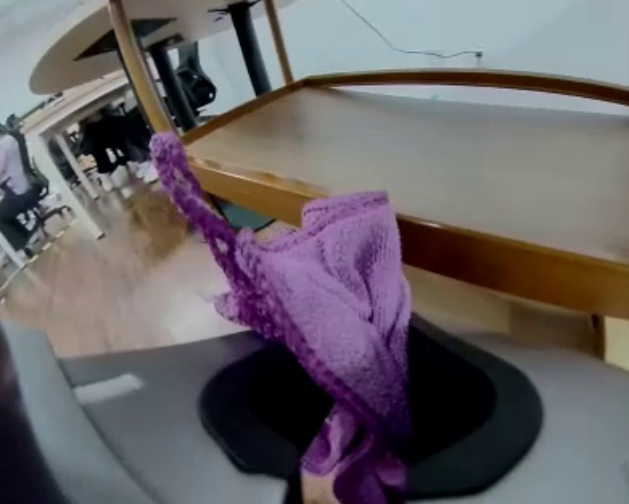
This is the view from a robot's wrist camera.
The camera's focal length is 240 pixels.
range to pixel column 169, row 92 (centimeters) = 83.9
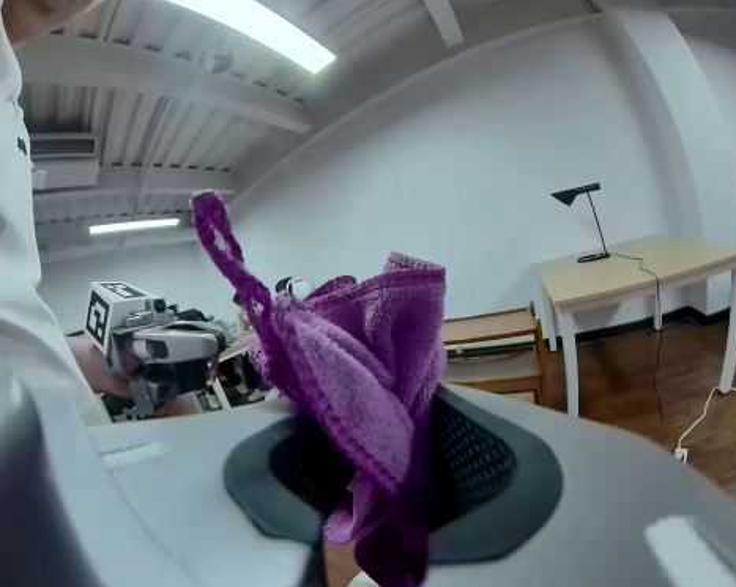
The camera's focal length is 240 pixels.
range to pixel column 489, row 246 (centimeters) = 161.5
